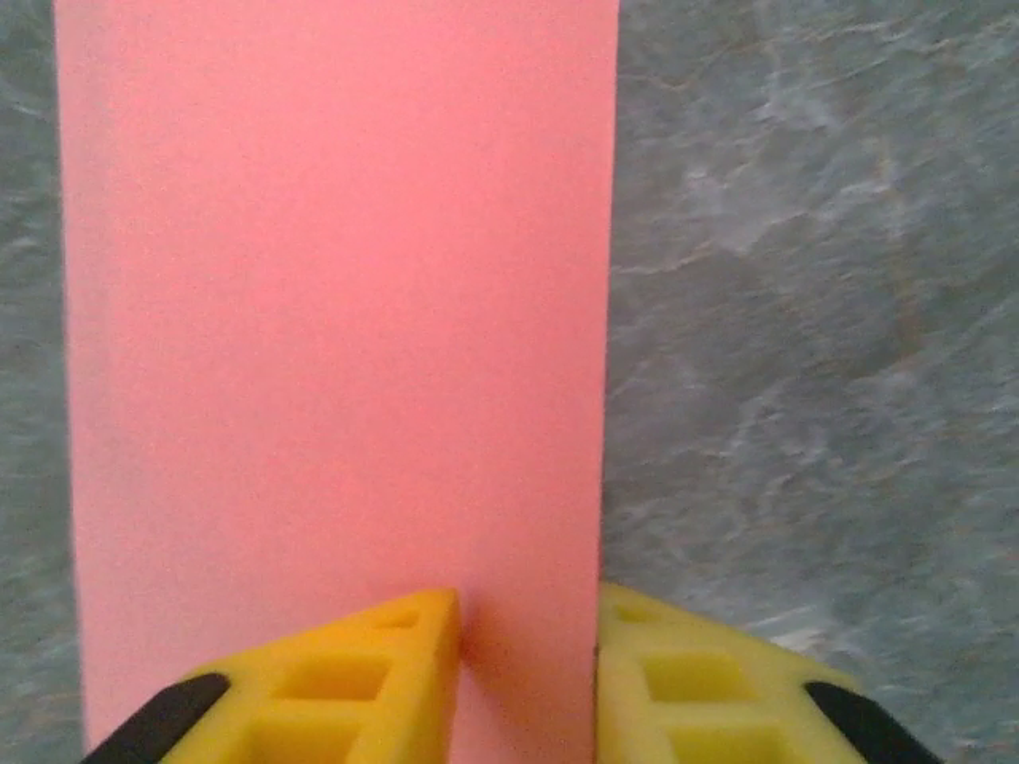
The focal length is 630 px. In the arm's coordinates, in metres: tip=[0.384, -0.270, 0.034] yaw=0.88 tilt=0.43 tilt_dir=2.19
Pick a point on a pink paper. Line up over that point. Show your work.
Pink paper: at (338, 206)
Where the gripper would land: (509, 613)
Offset right in the image ≈ -0.026 m
Offset up in the image ≈ 0.064 m
Image right, in the arm's axes = (cos(yaw), sin(yaw)) = (cos(0.88), sin(0.88)) = (0.637, 0.771)
Image up, in the arm's axes = (-sin(yaw), cos(yaw)) = (-0.771, 0.637)
Move = offset right · image right + offset up · image up = -0.026 · (0.637, 0.771) + 0.064 · (-0.771, 0.637) = (-0.066, 0.021) m
Goal = tip + move = (0.384, -0.270) + (-0.066, 0.021) = (0.318, -0.249) m
Distance to move = √((-0.066)² + 0.021²) = 0.069 m
Lined up already (within 0.02 m)? 0.069 ≥ 0.02, so no
